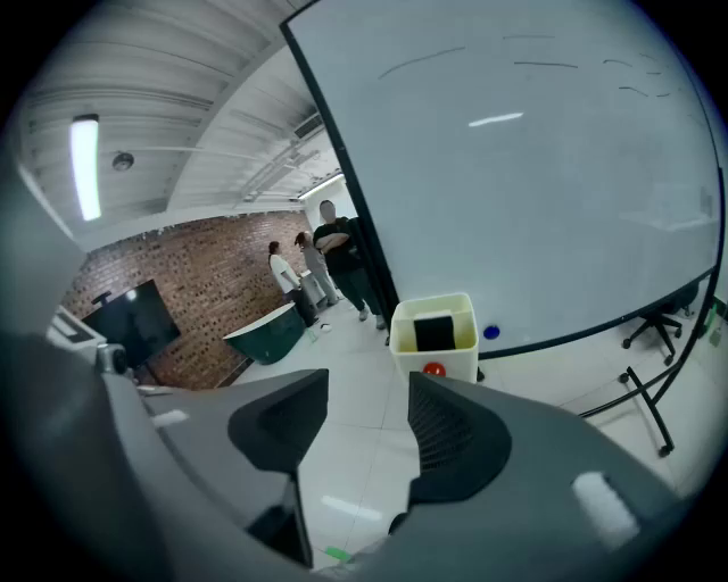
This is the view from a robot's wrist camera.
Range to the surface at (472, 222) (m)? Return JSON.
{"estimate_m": 0.199}
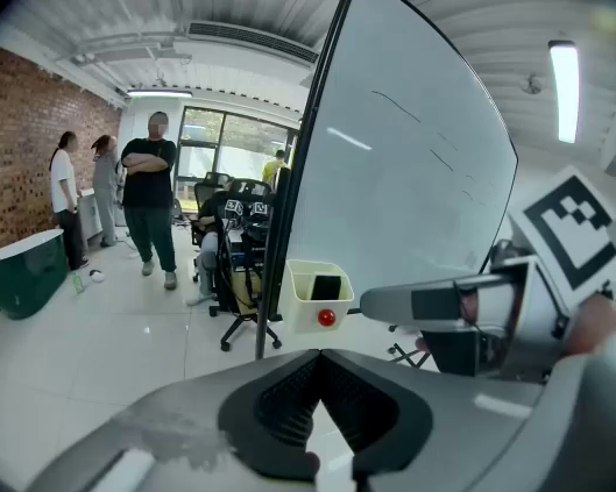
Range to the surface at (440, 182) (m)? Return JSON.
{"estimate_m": 0.391}
